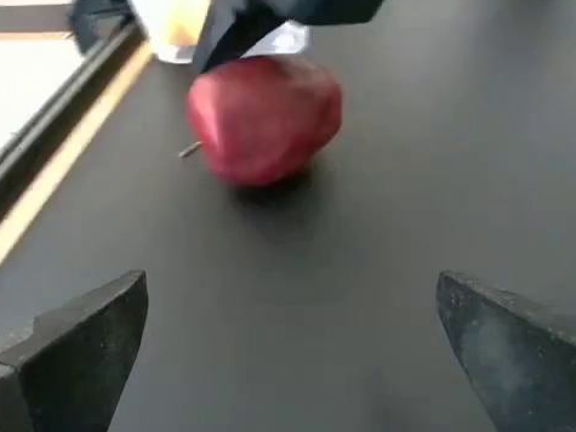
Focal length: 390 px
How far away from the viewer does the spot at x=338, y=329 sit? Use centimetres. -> about 15.9cm
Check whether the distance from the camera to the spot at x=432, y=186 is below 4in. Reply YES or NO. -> NO
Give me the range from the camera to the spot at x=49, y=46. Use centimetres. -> about 234.8cm
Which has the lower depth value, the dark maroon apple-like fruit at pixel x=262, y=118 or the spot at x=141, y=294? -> the spot at x=141, y=294
